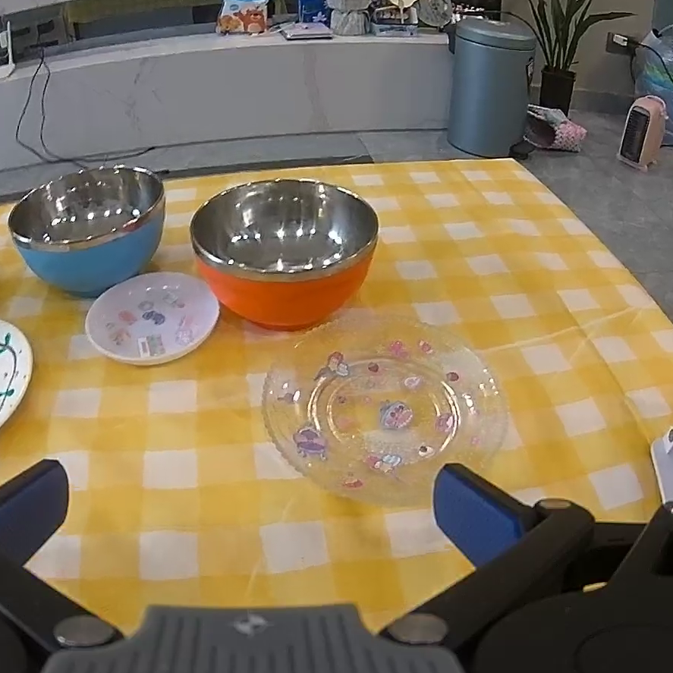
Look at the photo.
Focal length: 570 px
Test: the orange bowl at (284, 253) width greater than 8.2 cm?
Yes
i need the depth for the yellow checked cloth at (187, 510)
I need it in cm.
Somewhere near 28.0 cm.
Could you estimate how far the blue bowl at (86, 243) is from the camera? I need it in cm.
The camera is 36.1 cm from the blue bowl at (86, 243).
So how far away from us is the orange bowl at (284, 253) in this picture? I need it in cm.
Its depth is about 39.0 cm.
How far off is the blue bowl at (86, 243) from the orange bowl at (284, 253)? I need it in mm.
Approximately 135 mm.
